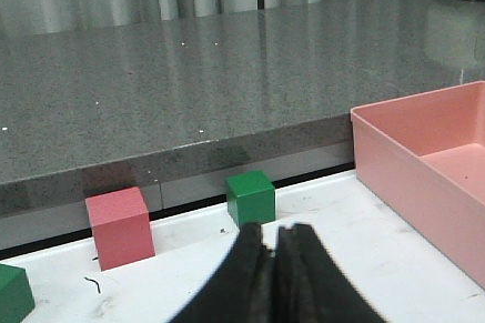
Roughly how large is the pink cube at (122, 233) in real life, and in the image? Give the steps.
Physical span ≈ 8.0 cm
Endpoints: (113, 192), (129, 262)
Span in the image = √((129 - 113)² + (262 - 192)²) = 72 px
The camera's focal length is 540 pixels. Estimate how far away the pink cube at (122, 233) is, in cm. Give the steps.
Depth = focal length · physical span / span in the image = 540 · 8.0 / 72 = 60.0 cm
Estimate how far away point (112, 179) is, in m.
0.637
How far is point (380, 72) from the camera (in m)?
0.874
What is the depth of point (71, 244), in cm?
64.4
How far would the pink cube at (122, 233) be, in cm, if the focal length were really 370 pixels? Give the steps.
Depth = focal length · physical span / span in the image = 370 · 8.0 / 72 = 41.1 cm
